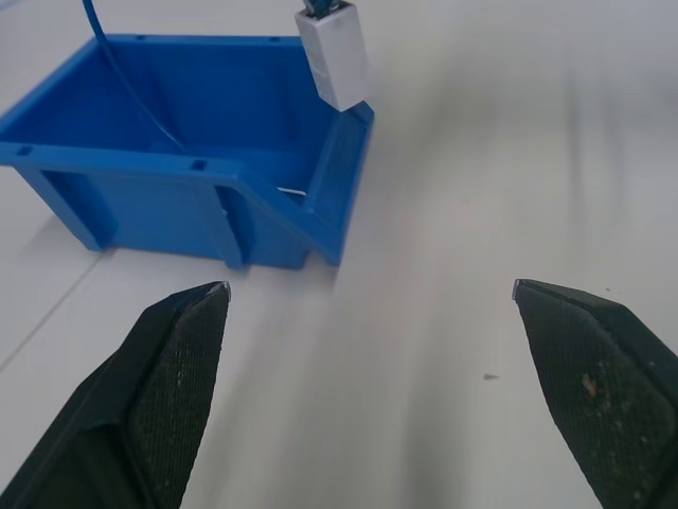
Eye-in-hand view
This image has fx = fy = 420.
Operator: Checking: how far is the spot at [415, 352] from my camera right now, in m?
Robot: Depth: 0.215m.
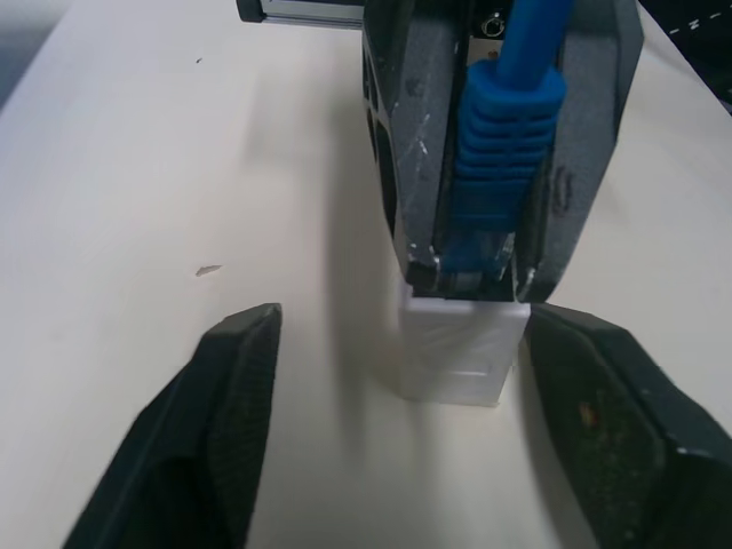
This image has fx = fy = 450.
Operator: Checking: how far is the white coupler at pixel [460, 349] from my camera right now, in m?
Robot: Depth: 0.081m.
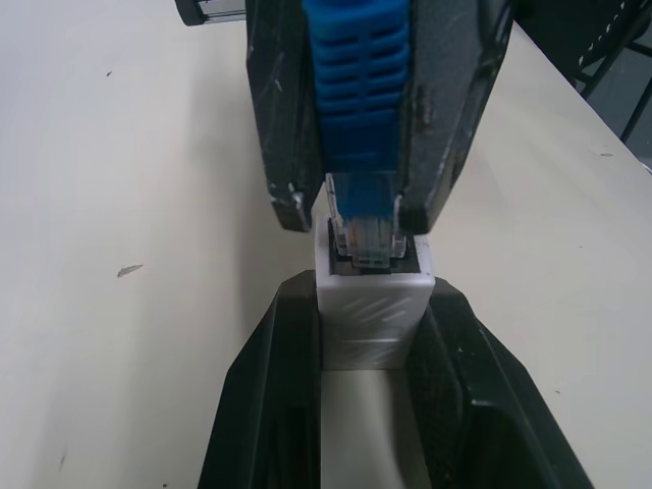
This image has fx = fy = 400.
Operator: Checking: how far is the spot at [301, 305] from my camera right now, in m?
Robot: Depth: 0.074m.
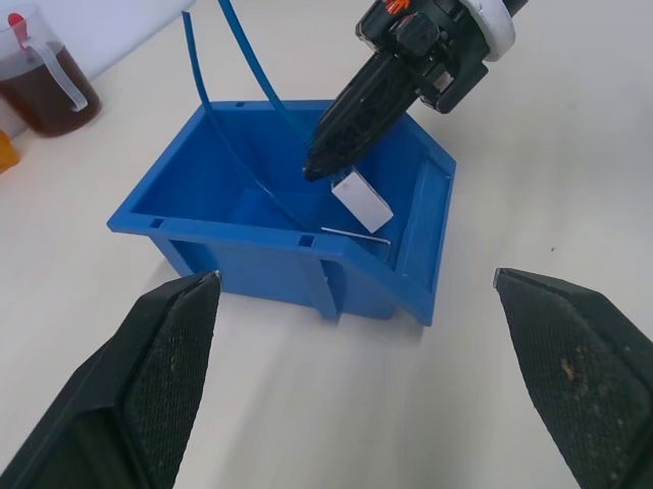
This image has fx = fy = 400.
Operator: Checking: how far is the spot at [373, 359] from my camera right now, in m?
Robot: Depth: 0.241m.
